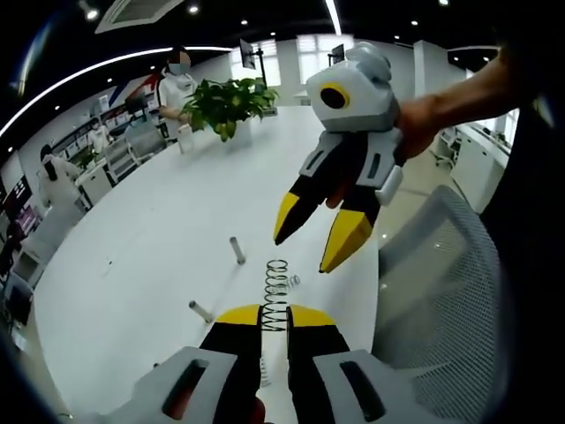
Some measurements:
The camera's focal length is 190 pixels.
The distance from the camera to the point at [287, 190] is 46.2 centimetres.
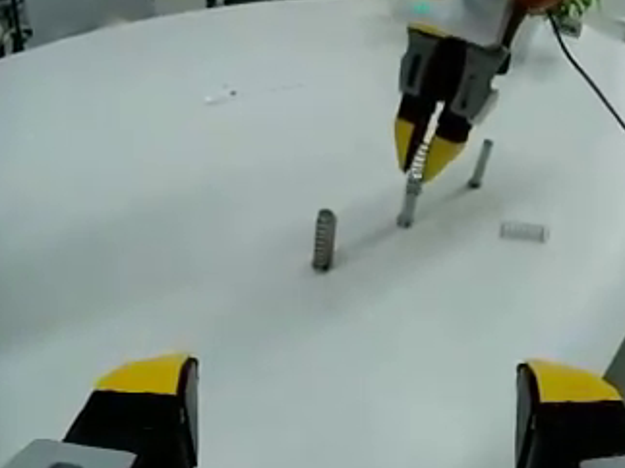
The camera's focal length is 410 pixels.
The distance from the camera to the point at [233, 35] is 81.6 centimetres.
